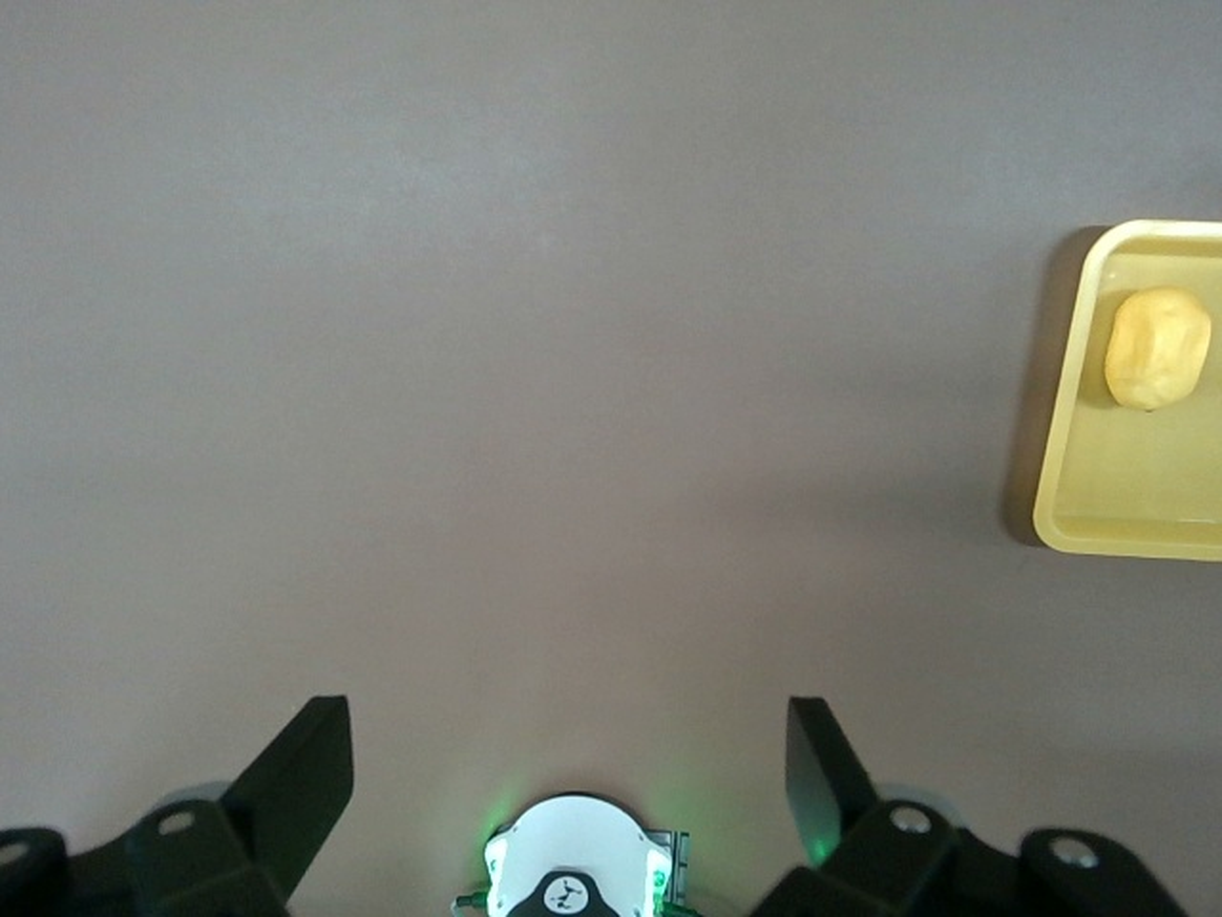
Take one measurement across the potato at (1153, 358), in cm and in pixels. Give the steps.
Actual span ≈ 9.1 cm
Edge pixels: (1141, 410), (1171, 290)
Apparent span = √((1171 - 1141)² + (410 - 290)²) = 124 px
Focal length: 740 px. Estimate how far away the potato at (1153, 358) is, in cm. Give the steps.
Depth = focal length · actual span / apparent span = 740 · 9.1 / 124 = 54.3 cm
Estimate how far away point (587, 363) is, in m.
0.616
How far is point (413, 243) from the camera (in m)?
0.602
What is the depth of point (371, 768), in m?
0.735
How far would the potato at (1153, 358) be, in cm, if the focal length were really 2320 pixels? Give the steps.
Depth = focal length · actual span / apparent span = 2320 · 9.1 / 124 = 170.3 cm
